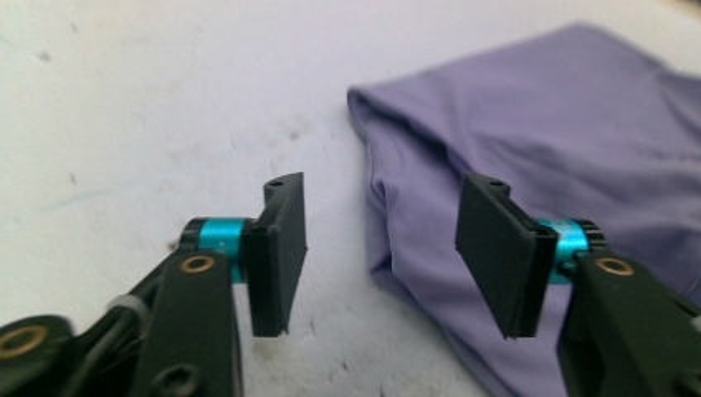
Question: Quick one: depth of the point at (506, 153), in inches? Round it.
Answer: The estimated depth of the point at (506, 153) from the camera is 7 in.

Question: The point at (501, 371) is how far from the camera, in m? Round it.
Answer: Measured from the camera, the point at (501, 371) is 0.11 m away.

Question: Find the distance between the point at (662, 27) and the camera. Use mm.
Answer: The point at (662, 27) has a depth from the camera of 320 mm.

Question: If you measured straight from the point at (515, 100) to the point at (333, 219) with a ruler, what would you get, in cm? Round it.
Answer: Measured point to point, the point at (515, 100) and the point at (333, 219) are 14 cm apart.

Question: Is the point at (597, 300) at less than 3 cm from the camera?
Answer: No

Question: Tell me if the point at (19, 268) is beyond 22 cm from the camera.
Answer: No

